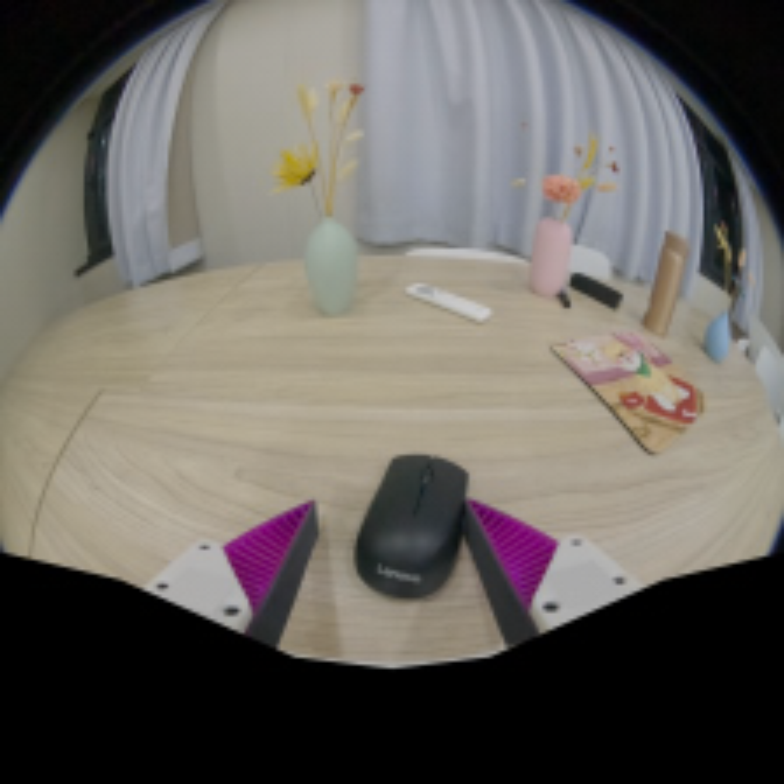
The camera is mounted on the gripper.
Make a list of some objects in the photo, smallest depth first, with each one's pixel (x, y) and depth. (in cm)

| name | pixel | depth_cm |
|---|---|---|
| black computer mouse | [411, 533] | 15.0 |
| yellow flower | [299, 162] | 27.6 |
| pink flower | [558, 187] | 33.8 |
| light green vase | [330, 264] | 35.9 |
| pink vase | [554, 239] | 41.8 |
| white remote control | [425, 292] | 46.2 |
| white chair | [586, 260] | 94.5 |

